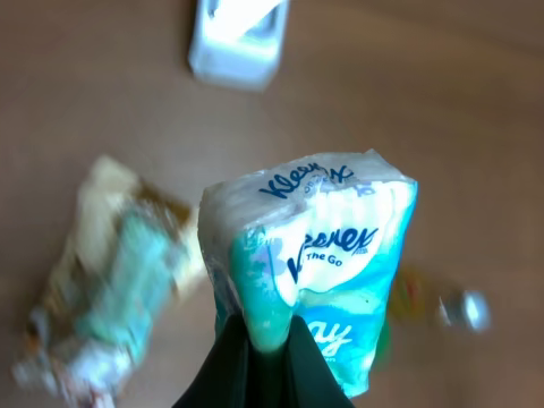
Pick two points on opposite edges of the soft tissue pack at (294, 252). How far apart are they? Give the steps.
Real span ≈ 5.3 cm
Edges: (269, 352), (320, 154)
Span in pixels = sqrt((320 - 269)^2 + (352 - 154)^2) = 204 px
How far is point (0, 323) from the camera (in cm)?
35.2
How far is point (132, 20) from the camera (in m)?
0.406
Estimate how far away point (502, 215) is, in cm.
59.3
